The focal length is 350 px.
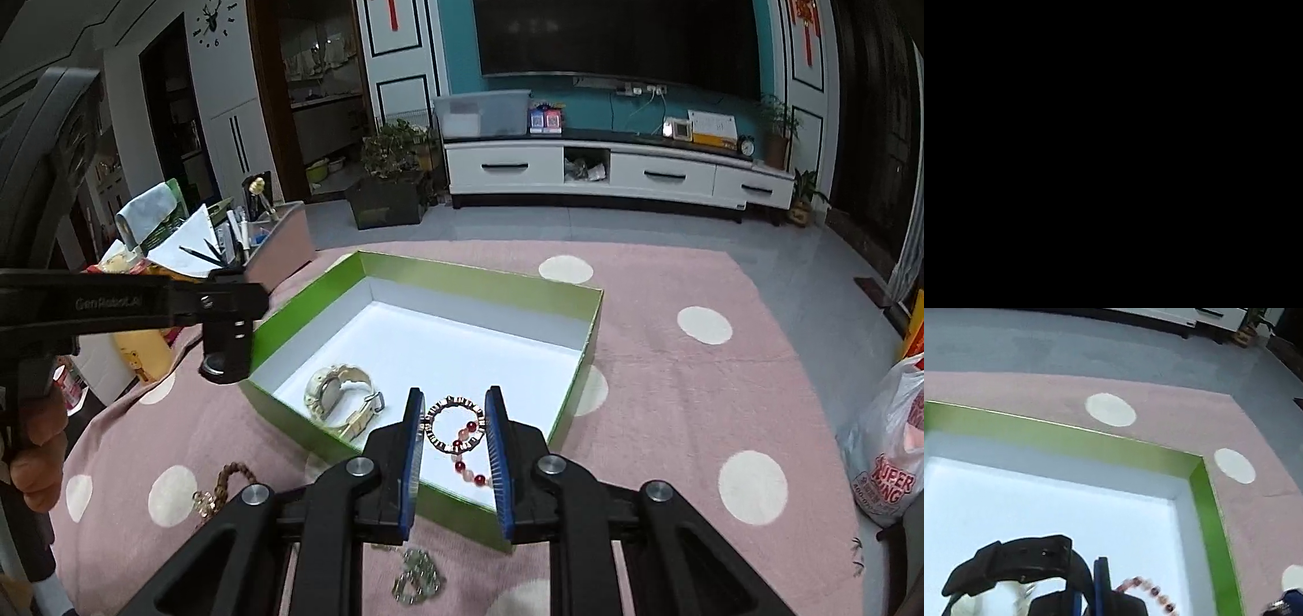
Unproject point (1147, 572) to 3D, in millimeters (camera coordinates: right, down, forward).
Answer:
(32, 102, 310)

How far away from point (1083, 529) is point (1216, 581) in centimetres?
13.2

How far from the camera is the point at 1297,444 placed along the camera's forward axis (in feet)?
5.38

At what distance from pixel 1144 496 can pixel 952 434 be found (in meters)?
0.21

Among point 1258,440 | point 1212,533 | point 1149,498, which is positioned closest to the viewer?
point 1212,533

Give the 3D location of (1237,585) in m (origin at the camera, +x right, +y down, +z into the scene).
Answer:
(0.097, 0.093, 0.243)

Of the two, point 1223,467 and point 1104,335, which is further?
point 1104,335

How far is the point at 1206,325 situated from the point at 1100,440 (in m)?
2.17

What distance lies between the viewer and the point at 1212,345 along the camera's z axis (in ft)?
7.20

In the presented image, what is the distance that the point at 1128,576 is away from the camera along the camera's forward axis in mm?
302

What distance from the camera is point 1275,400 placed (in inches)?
76.00

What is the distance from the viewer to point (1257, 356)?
7.994 feet

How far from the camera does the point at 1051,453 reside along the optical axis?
1.075 ft

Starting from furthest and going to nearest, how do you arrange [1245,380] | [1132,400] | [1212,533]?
[1245,380], [1132,400], [1212,533]

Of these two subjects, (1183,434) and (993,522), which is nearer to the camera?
(993,522)

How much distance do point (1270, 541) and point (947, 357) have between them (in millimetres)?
1282

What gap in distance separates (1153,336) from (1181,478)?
1759 millimetres

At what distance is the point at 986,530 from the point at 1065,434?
0.11 m

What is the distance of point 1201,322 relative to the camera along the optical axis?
2012mm

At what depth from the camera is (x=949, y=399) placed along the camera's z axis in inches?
15.19

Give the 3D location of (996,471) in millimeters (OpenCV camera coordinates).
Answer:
(-117, 8, 336)

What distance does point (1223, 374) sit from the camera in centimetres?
190.9

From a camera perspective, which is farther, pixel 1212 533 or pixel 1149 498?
pixel 1149 498
